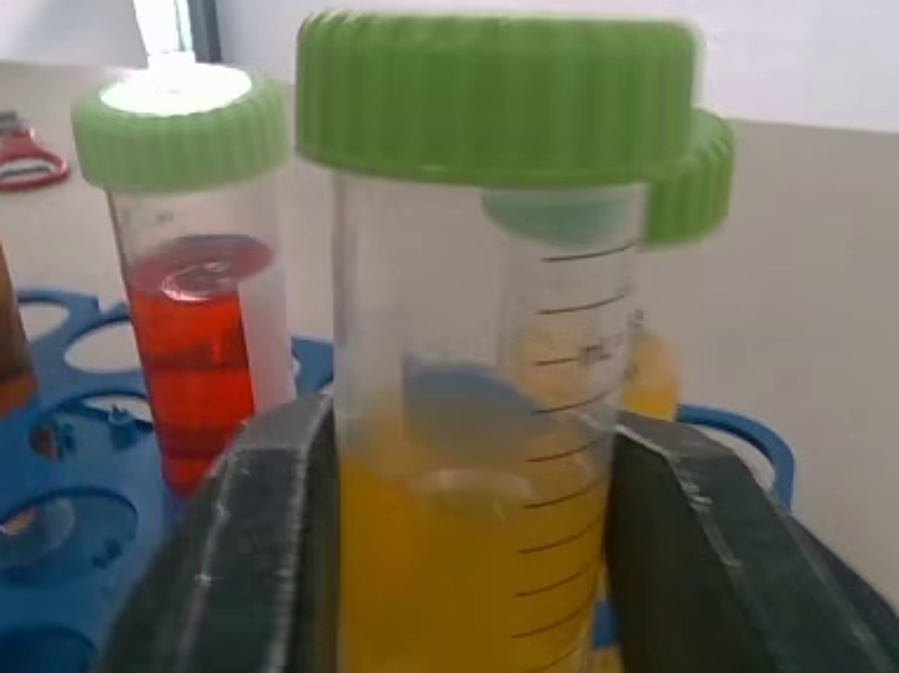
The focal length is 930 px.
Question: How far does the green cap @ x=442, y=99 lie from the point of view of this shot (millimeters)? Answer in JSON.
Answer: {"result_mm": 67}

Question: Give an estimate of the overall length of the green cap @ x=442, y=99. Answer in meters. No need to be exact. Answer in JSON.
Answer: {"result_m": 0.03}

